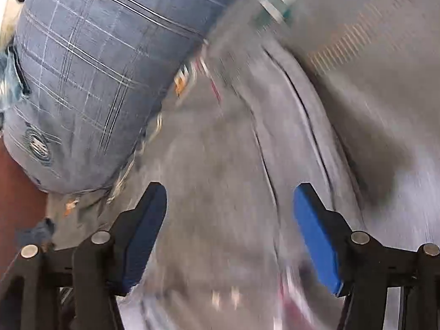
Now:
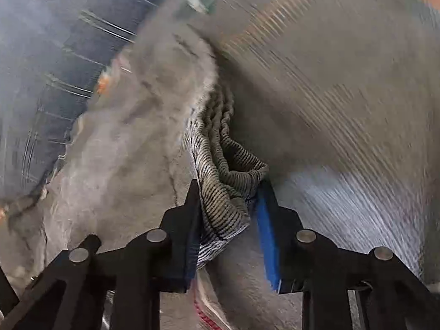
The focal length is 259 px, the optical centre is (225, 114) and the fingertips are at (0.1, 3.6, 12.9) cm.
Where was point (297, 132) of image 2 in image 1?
[384, 149]
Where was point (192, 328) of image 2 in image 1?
[273, 316]
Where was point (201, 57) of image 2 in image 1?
[292, 73]
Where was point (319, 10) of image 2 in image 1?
[397, 27]
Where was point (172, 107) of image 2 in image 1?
[267, 119]
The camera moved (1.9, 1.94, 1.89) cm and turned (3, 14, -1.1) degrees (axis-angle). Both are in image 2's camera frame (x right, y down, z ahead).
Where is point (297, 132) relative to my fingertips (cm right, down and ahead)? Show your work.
In image 1: (384, 149)
Lens distortion: too large to triangulate
Estimated depth ~ 13.4 cm
Right of the camera = (x - centre x) * depth / focal length = (297 - 225) * 13.4 / 259 = 3.7 cm
Down from the camera = (y - centre y) * depth / focal length = (132 - 114) * 13.4 / 259 = 0.9 cm
Offset = (right, down, depth) - fingertips = (3.7, 0.9, 13.4) - (0.1, 3.6, 12.9) = (3.6, -2.7, 0.5) cm
Between the fingers? no
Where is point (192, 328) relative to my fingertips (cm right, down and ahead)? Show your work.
In image 1: (273, 316)
Lens distortion: too large to triangulate
Estimated depth ~ 12.9 cm
Right of the camera ~ -2.2 cm
Down from the camera ~ 14.3 cm
Offset = (right, down, depth) - fingertips = (-2.2, 14.3, 12.9) - (0.1, 3.6, 12.9) = (-2.3, 10.7, 0.0) cm
Between the fingers? no
